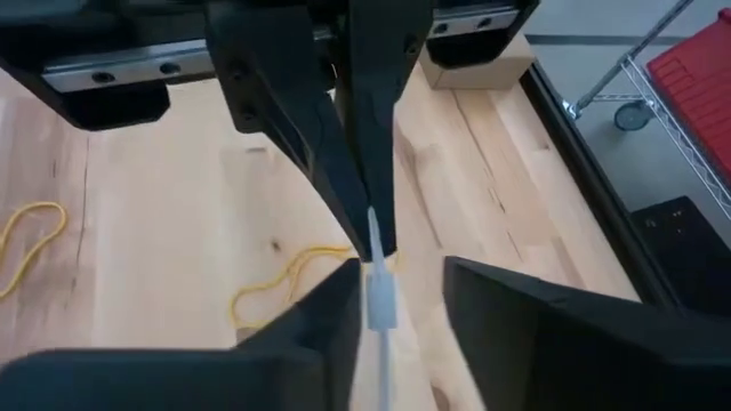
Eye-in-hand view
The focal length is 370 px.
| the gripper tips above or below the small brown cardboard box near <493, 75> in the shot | Below. |
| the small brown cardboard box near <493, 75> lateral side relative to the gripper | Right. |
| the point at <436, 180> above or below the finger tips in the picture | Above. |
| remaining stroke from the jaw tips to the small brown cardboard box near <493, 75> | 13.7 in. |
